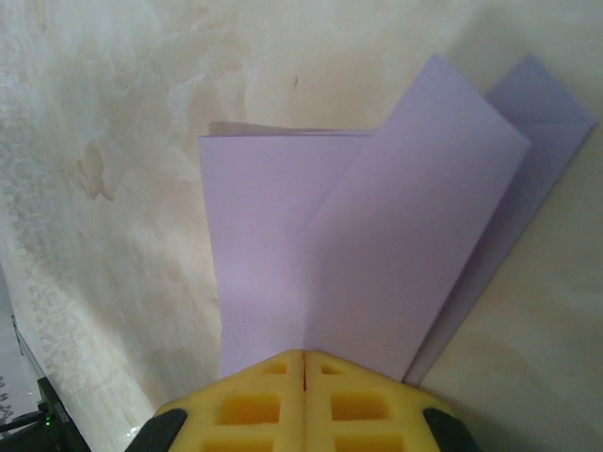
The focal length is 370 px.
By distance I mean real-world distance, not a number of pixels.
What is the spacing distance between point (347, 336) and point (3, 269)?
0.68 meters

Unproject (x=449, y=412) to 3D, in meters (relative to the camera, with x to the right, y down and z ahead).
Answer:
(0.026, 0.032, 0.064)

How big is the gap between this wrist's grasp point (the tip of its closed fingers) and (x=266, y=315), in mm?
17

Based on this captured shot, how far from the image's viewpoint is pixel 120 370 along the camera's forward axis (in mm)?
223

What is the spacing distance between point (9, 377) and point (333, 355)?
795 millimetres

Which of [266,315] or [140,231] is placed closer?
[266,315]

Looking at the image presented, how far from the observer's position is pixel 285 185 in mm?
85

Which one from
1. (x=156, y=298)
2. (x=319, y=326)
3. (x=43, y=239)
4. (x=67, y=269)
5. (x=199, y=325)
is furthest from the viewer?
(x=43, y=239)

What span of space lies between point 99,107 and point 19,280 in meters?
0.42

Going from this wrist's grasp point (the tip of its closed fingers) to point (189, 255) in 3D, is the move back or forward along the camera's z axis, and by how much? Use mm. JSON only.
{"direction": "forward", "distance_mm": 33}

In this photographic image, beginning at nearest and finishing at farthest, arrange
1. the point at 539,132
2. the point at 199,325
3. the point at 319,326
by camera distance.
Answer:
the point at 539,132 < the point at 319,326 < the point at 199,325

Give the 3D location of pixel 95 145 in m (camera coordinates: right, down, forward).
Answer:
(-0.093, -0.038, 0.166)

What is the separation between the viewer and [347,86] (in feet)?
0.22

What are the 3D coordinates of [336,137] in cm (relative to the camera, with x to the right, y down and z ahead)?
(0.7, -1.8, 7.2)

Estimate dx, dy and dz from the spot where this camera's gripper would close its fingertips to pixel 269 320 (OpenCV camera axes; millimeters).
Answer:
(-9, -11, 7)

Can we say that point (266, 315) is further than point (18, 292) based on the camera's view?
No

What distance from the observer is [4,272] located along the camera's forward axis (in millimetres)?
565

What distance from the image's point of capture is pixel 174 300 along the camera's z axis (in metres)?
0.14

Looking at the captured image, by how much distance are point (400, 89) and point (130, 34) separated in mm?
104

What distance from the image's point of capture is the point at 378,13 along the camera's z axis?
6.1 centimetres

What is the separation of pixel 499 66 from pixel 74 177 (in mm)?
213

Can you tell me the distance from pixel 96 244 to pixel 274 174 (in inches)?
6.09

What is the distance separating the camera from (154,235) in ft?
0.47

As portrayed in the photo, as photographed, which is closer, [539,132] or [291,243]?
[539,132]

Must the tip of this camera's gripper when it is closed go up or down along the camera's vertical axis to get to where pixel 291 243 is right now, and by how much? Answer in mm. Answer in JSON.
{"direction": "up", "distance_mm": 32}

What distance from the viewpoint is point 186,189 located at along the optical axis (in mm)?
118

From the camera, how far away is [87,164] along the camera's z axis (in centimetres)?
18.0
